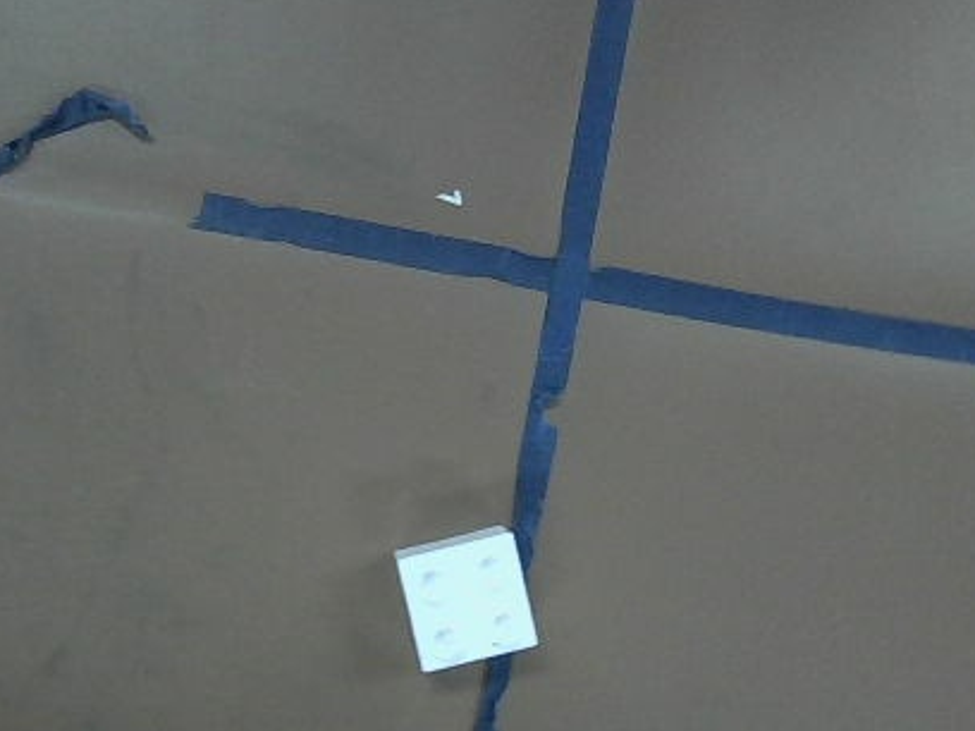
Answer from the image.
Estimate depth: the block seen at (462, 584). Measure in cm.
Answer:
29.4 cm from the camera.
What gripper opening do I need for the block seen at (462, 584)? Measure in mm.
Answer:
About 31 mm.
